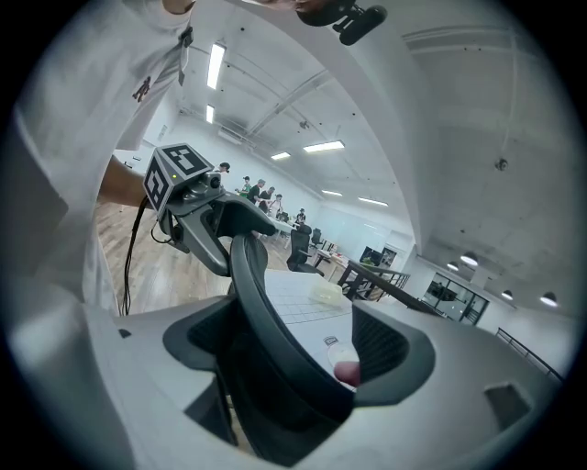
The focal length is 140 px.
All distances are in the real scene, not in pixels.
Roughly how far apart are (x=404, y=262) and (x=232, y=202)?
5989mm

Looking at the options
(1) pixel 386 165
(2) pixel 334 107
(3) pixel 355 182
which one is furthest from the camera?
(3) pixel 355 182

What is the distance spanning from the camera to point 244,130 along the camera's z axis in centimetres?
422.6

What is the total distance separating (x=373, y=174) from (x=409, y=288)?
219.30 inches

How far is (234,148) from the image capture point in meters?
4.494

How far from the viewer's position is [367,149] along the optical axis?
308.0 centimetres

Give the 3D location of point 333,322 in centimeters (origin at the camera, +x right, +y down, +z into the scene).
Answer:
(20.4, 47.7, 65.9)

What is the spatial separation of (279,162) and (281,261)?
4074 mm

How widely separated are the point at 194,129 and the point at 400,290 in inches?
265.67

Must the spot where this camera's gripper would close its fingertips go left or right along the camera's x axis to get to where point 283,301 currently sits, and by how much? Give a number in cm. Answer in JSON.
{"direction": "left", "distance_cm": 5.3}

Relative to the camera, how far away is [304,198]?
20.415 ft

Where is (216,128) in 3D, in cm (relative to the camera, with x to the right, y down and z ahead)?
(-290.4, -392.2, 396.8)

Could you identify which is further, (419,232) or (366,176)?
(366,176)

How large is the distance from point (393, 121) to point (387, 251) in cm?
525.2

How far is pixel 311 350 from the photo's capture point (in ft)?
1.425

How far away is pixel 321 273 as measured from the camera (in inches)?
90.22

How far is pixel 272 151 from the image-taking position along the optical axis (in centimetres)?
509.3

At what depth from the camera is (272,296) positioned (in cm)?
67.7

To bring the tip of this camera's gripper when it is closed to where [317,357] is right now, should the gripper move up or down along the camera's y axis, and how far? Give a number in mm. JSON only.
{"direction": "down", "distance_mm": 399}

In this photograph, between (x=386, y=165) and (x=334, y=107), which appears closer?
(x=334, y=107)

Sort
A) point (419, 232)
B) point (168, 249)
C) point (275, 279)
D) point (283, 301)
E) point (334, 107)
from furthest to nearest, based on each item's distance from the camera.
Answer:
1. point (419, 232)
2. point (334, 107)
3. point (168, 249)
4. point (275, 279)
5. point (283, 301)

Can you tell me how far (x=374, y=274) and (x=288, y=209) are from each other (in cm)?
525.2

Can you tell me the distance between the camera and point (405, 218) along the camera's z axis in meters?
4.460

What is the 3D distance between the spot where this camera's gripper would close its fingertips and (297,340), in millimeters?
509

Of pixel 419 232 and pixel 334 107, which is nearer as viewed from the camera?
pixel 334 107

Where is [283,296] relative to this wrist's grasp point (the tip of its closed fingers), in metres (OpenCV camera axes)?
(-0.057, 0.288, 0.616)

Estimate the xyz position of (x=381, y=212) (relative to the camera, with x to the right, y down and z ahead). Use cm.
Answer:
(338.5, -85.7, 494.3)
